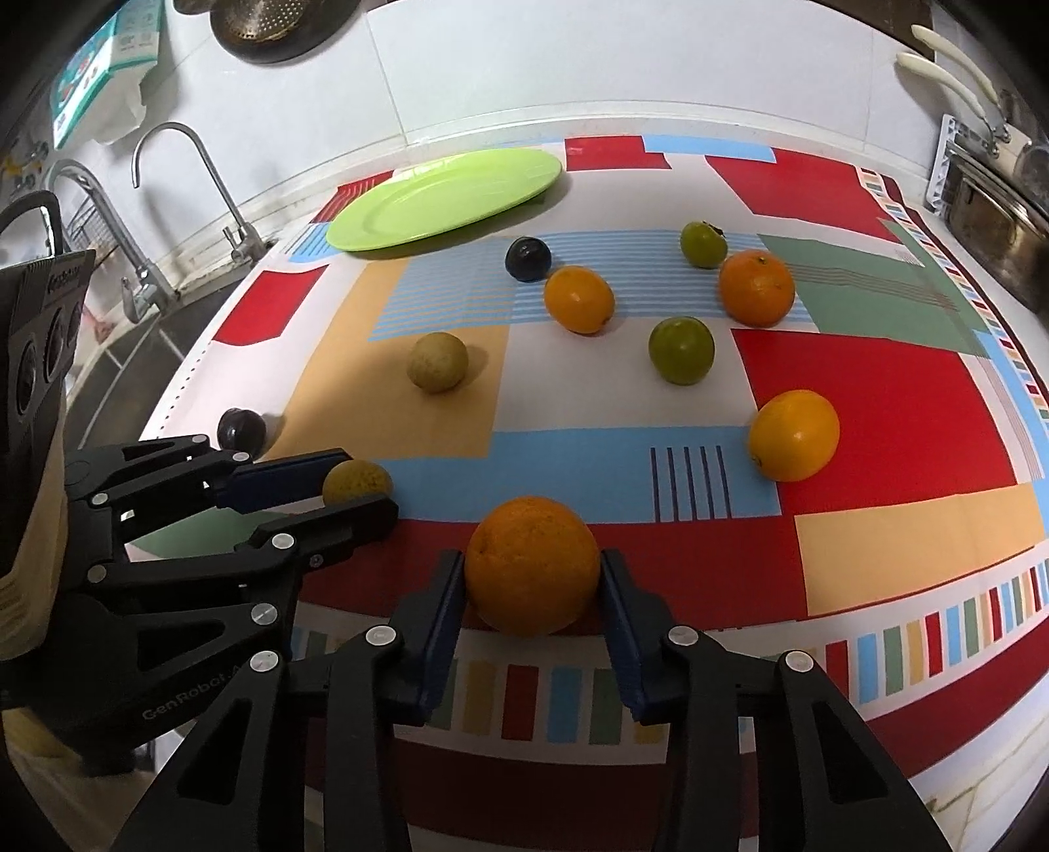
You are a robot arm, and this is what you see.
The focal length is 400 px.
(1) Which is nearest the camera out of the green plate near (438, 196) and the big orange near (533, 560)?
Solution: the big orange
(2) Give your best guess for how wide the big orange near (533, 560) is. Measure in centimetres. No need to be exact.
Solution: 4 cm
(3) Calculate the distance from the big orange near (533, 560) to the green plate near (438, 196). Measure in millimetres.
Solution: 359 mm
